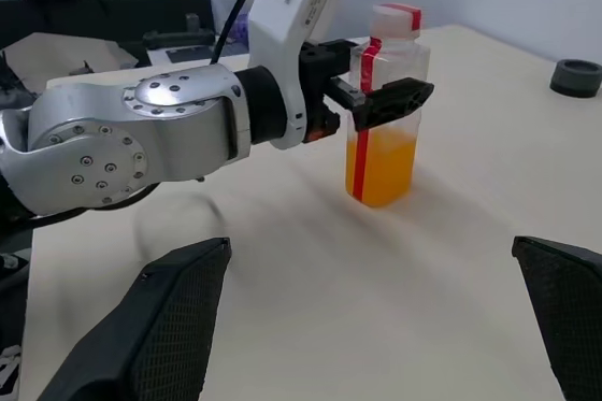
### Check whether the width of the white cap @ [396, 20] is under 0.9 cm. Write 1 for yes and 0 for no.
0

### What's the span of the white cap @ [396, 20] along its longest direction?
3.2 cm

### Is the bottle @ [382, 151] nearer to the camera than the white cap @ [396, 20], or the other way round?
the white cap

